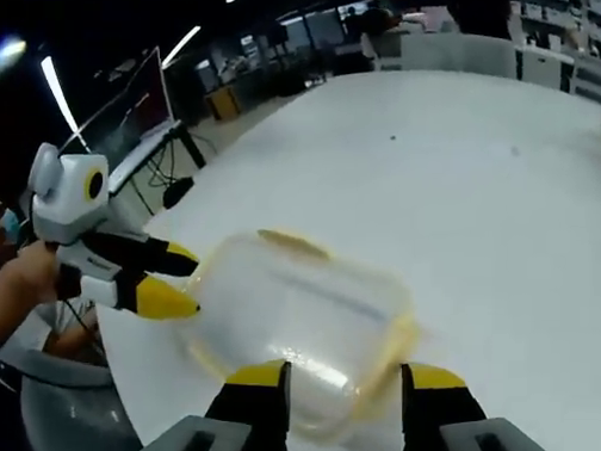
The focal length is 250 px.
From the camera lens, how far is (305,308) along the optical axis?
0.224 meters

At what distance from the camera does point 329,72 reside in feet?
12.644

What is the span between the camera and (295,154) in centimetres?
47.7

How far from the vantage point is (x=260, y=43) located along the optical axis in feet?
12.342

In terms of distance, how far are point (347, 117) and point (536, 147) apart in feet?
1.304

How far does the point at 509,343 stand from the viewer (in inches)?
5.03

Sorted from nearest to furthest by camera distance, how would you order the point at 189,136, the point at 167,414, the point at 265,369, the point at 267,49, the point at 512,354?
the point at 265,369 < the point at 512,354 < the point at 167,414 < the point at 189,136 < the point at 267,49

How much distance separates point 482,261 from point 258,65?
5.074m

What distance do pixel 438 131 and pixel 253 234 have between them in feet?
1.133

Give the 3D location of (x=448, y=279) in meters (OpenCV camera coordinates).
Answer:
(0.129, 0.046, 0.190)

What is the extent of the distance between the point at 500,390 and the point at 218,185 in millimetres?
553

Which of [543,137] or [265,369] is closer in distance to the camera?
[265,369]

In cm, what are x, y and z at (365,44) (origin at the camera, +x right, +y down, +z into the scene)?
(49.6, -166.0, 180.9)

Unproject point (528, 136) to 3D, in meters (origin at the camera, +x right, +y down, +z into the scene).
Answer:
(0.381, -0.174, 0.284)

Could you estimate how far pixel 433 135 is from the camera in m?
0.365

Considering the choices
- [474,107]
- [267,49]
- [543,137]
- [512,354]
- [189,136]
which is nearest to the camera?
[512,354]

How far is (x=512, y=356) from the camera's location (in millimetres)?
120

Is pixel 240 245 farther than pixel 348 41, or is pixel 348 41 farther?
pixel 348 41

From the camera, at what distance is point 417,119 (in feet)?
1.393

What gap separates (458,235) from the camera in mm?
217

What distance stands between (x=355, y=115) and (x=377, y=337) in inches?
19.48

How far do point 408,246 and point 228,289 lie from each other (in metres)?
0.208

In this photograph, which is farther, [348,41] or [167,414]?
[348,41]
